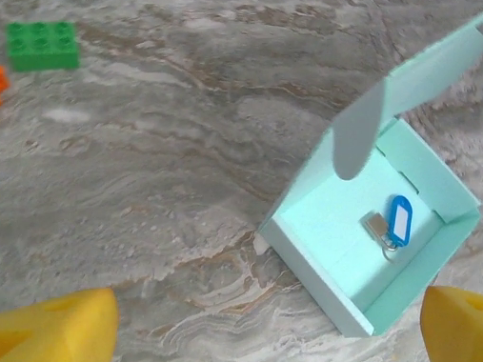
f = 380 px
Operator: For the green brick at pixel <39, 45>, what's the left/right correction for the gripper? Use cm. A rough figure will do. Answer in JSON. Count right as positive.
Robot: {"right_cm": -17}
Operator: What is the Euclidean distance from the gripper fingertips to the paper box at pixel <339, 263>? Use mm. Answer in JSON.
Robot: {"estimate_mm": 211}
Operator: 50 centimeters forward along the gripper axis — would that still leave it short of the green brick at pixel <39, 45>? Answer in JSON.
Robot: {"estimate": false}
